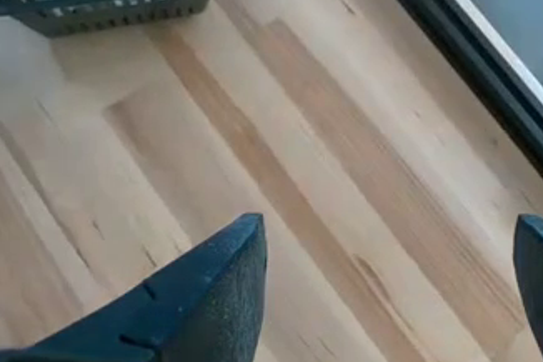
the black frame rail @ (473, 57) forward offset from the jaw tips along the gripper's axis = 22.5 cm
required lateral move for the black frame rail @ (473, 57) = right
